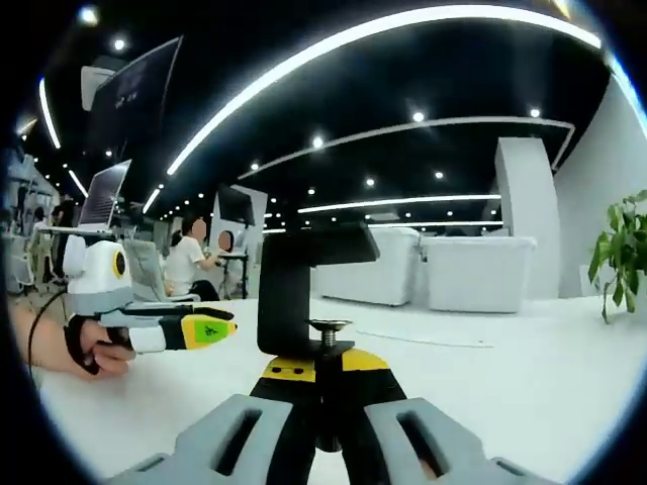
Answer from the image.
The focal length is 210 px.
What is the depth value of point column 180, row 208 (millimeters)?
Roughly 4716 millimeters
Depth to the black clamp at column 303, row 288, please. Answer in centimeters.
Roughly 11.2 centimeters
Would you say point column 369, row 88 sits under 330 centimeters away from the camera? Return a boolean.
True
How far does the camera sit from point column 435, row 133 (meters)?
Roughly 2.777 meters
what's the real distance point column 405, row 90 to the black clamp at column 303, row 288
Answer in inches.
Roughly 110.1 inches
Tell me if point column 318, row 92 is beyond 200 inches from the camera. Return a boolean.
False
